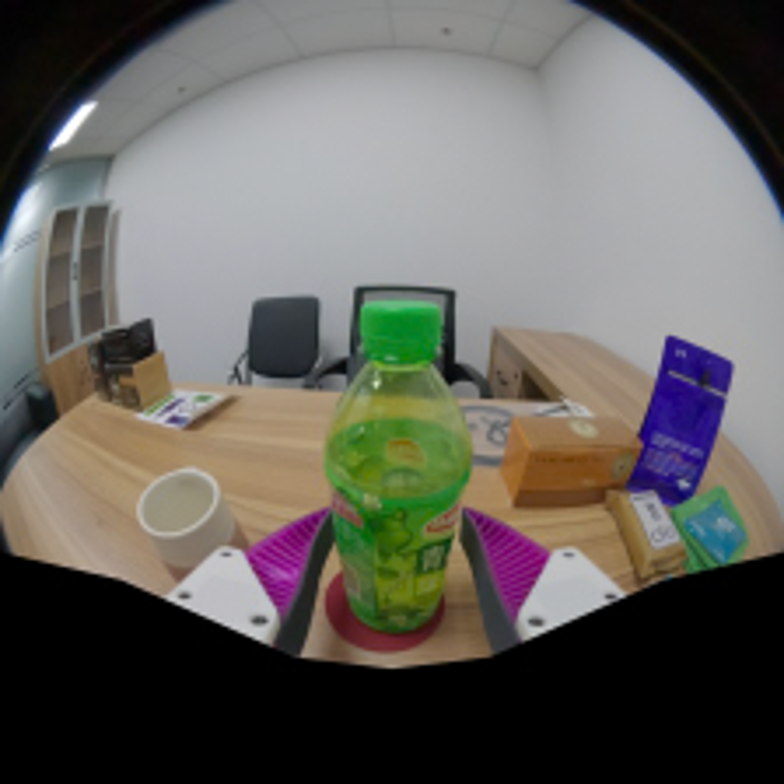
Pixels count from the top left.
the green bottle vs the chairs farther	the chairs
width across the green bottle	2.1 inches
